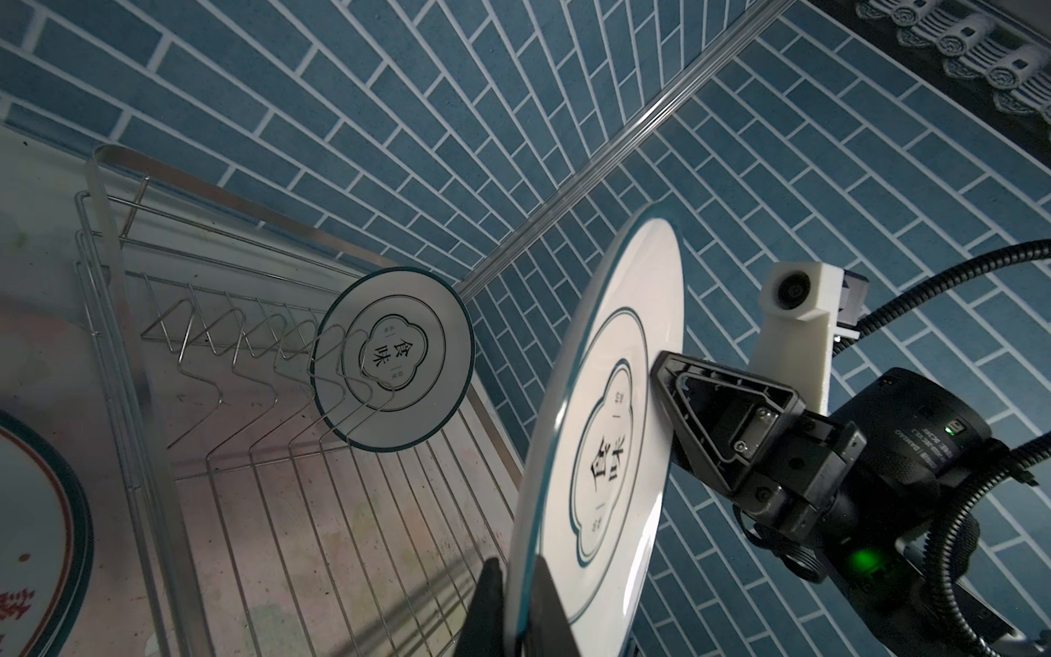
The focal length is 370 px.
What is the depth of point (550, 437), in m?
0.069
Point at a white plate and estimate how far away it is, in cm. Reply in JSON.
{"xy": [392, 363], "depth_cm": 37.1}
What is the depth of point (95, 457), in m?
0.234
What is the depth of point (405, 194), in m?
0.587
